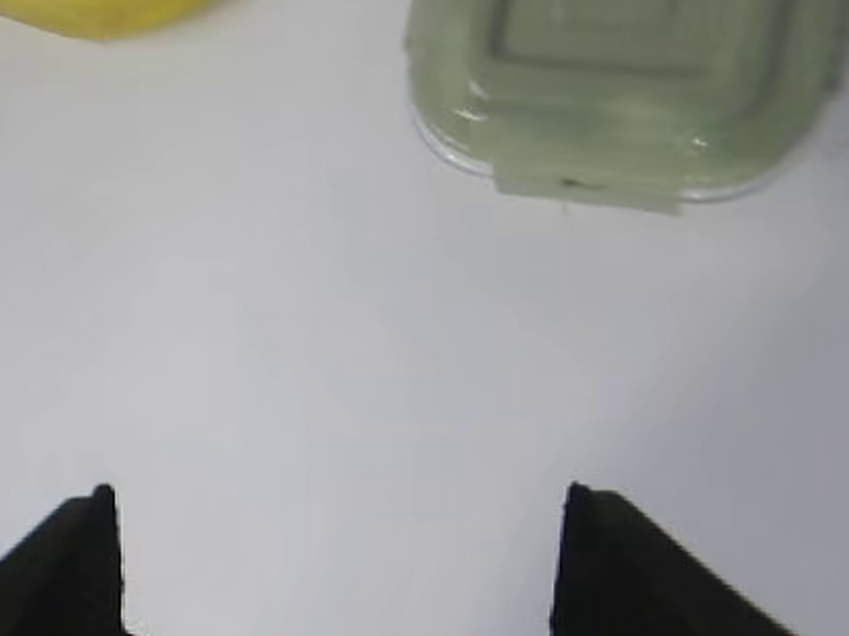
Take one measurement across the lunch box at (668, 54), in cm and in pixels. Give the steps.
True span ≈ 10.3 cm
Opposite edges: (409, 54), (845, 54)
Apparent span = 845 − 409 = 436 px
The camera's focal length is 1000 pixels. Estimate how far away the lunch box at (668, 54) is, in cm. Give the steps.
Depth = focal length × true span ÷ apparent span = 1000 × 10.3 ÷ 436 = 23.6 cm
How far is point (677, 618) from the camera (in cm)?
8.8
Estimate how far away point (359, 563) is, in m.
0.32
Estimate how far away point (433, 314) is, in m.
0.32
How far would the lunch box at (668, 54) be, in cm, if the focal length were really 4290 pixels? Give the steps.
Depth = focal length × true span ÷ apparent span = 4290 × 10.3 ÷ 436 = 101.3 cm
